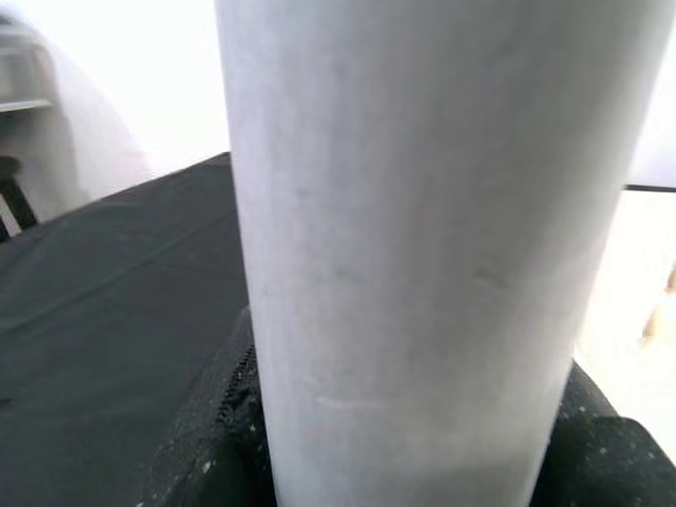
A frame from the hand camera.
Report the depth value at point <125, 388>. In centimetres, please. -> approximately 28 centimetres
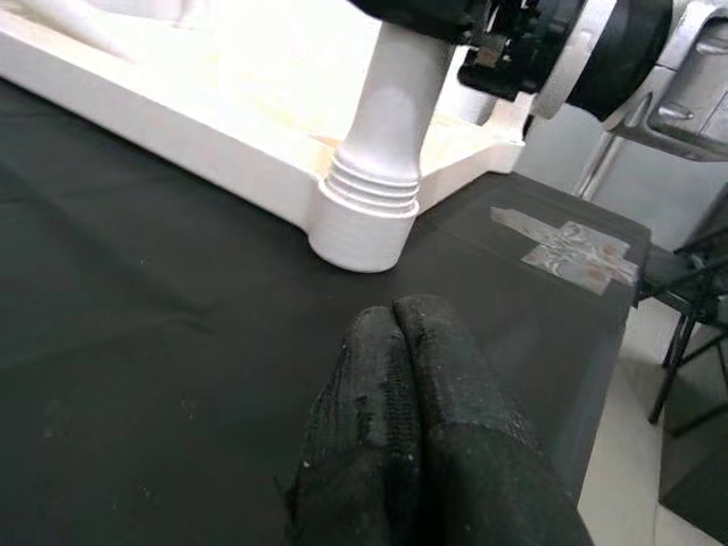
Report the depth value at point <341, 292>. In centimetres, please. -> approximately 24 centimetres
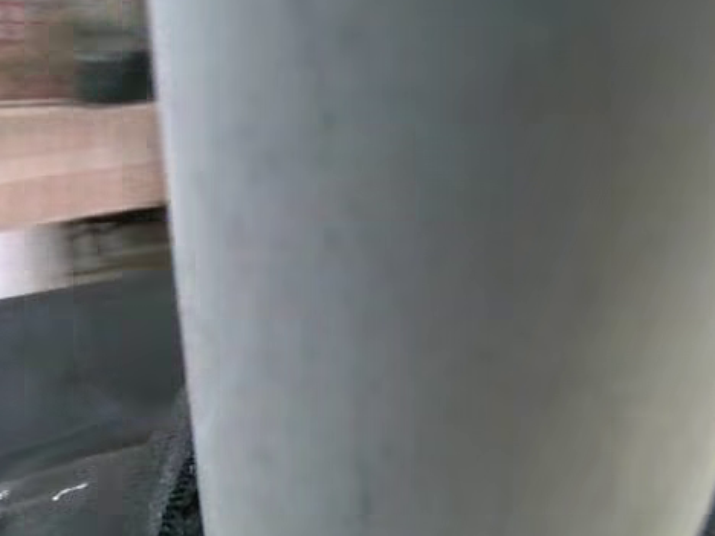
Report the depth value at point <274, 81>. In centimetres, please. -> approximately 4 centimetres
